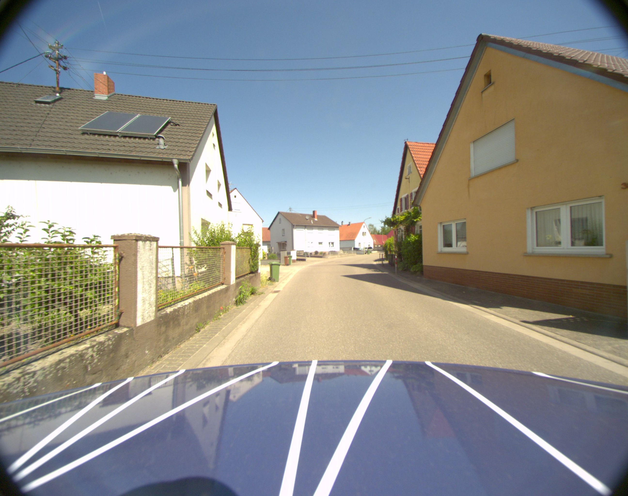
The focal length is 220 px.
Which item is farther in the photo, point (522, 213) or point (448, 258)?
point (448, 258)

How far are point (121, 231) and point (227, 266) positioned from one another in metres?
4.67

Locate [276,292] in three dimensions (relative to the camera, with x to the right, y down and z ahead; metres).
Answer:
(-1.56, 1.66, 8.75)

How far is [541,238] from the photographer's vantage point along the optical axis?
602 centimetres

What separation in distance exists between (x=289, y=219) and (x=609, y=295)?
40378 millimetres

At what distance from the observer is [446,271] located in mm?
8914

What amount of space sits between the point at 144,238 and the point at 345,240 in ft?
181

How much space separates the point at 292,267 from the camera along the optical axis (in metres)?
19.3

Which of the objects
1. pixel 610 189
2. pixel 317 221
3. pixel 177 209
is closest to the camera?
pixel 610 189

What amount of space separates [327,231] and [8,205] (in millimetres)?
41761

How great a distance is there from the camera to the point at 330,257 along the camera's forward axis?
34710mm

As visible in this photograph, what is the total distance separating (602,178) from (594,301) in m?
2.59

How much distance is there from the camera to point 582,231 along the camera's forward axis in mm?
5209

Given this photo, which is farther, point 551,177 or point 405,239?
point 405,239

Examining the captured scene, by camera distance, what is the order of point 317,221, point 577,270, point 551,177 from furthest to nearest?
point 317,221 > point 551,177 > point 577,270

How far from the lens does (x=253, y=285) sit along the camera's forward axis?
7.74 metres

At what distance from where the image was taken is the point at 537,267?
5763 millimetres

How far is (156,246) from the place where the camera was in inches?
295

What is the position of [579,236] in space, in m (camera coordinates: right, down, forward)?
(6.32, -0.32, 5.27)

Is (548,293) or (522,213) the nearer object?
(548,293)

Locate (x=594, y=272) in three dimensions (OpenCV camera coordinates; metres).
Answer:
(5.96, 0.48, 4.70)

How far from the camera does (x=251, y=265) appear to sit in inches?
311

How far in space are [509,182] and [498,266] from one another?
8.17ft
